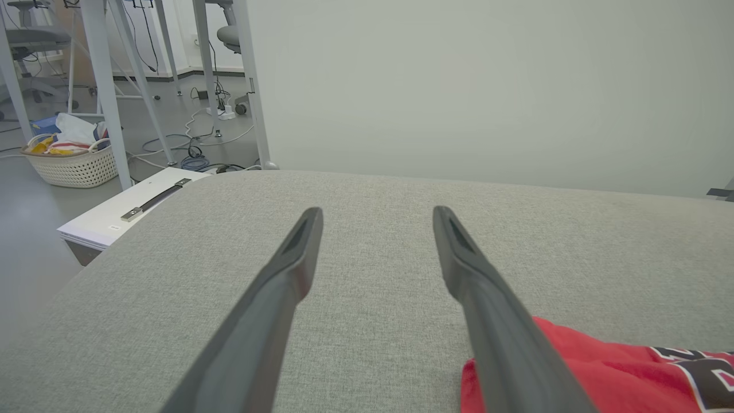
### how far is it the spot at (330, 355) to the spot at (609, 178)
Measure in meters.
0.773 m.

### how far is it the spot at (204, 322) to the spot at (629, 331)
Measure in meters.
0.371 m.

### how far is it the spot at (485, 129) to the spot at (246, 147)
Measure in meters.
1.230 m.

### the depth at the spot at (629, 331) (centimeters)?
23.4 cm.

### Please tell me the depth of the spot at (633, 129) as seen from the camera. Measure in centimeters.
58.6 cm.

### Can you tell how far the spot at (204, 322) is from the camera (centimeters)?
23.5 cm.

